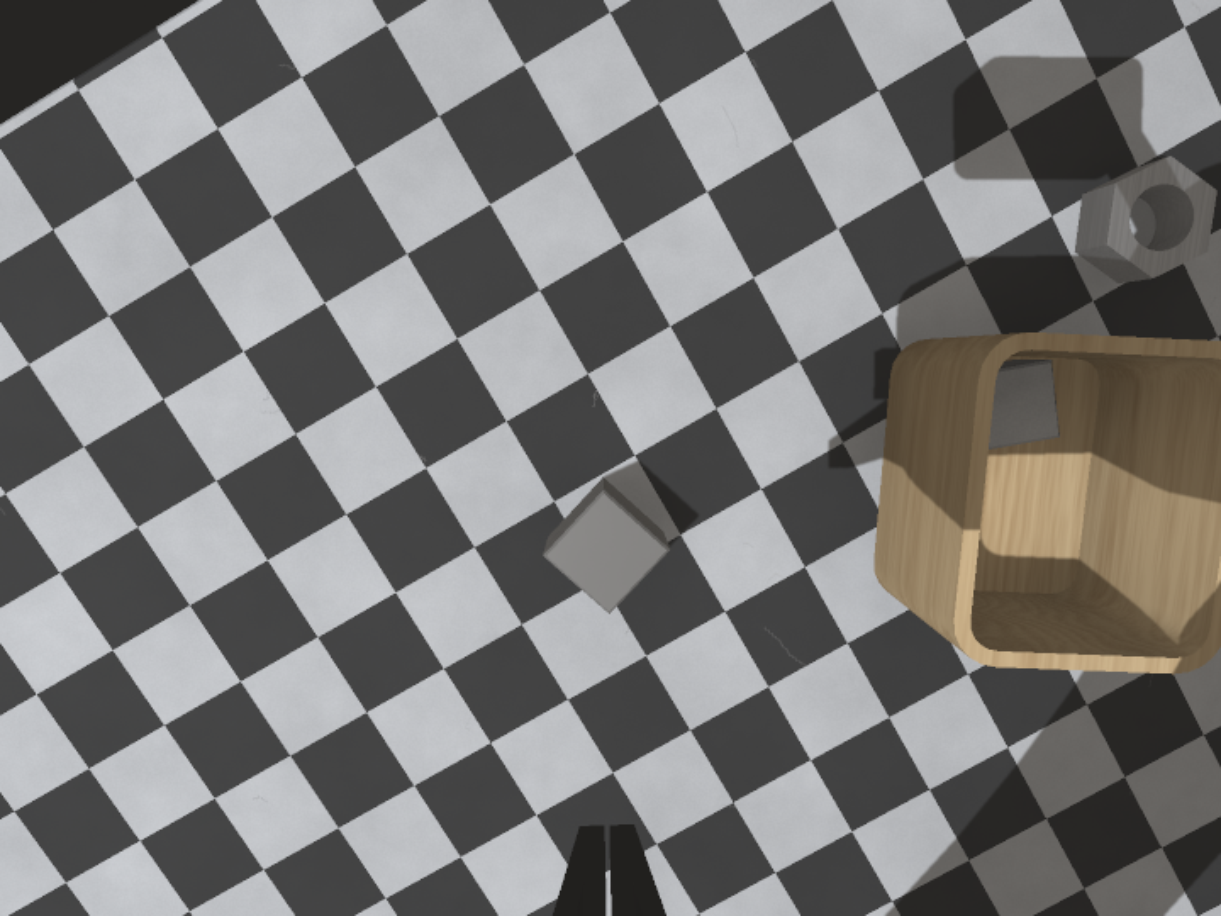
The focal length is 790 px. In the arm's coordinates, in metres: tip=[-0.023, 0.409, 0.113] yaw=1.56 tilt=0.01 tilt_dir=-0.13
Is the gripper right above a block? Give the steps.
Block: at (606, 545)
Spot straight below the gripper: (602, 577)
Error right in the picture ~ 0.002 m
Error up in the picture ~ 0.012 m
Picture right, in the arm's axes = (cos(yaw), sin(yaw)) = (cos(1.56), sin(1.56)) = (0.011, 1.000)
Picture up, in the arm's axes = (-sin(yaw), cos(yaw)) = (-1.000, 0.011)
Move = error right * picture right + error up * picture up = 0.002 * (0.011, 1.000) + 0.012 * (-1.000, 0.011) = (-0.012, 0.002) m
Goal = tip + move = (-0.023, 0.409) + (-0.012, 0.002) = (-0.035, 0.411) m
Length of the move = sqrt((-0.012)**2 + 0.002**2) = 0.012 m
Lined up (within 0.02 m)? 0.012 < 0.02, so yes
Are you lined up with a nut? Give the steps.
Nut: at (1170, 209)
Spot straight below the gripper: (602, 577)
Error right in the picture ~ 0.222 m
Error up in the picture ~ 0.134 m
Picture right, in the arm's axes = (cos(yaw), sin(yaw)) = (cos(1.56), sin(1.56)) = (0.011, 1.000)
Picture up, in the arm's axes = (-sin(yaw), cos(yaw)) = (-1.000, 0.011)
Move = error right * picture right + error up * picture up = 0.222 * (0.011, 1.000) + 0.134 * (-1.000, 0.011) = (-0.132, 0.223) m
Goal = tip + move = (-0.023, 0.409) + (-0.132, 0.223) = (-0.155, 0.632) m
Length of the move = sqrt((-0.132)**2 + 0.223**2) = 0.259 m
Lined up (within 0.02 m)? 0.259 >= 0.02, so no
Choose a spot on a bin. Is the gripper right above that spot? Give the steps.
Bin: at (1059, 511)
Spot straight below the gripper: (602, 577)
Error right in the picture ~ 0.189 m
Error up in the picture ~ 0.015 m
Picture right, in the arm's axes = (cos(yaw), sin(yaw)) = (cos(1.56), sin(1.56)) = (0.011, 1.000)
Picture up, in the arm's axes = (-sin(yaw), cos(yaw)) = (-1.000, 0.011)
Move = error right * picture right + error up * picture up = 0.189 * (0.011, 1.000) + 0.015 * (-1.000, 0.011) = (-0.013, 0.189) m
Goal = tip + move = (-0.023, 0.409) + (-0.013, 0.189) = (-0.036, 0.598) m
Length of the move = sqrt((-0.013)**2 + 0.189**2) = 0.189 m
Lined up (within 0.02 m)? 0.189 >= 0.02, so no
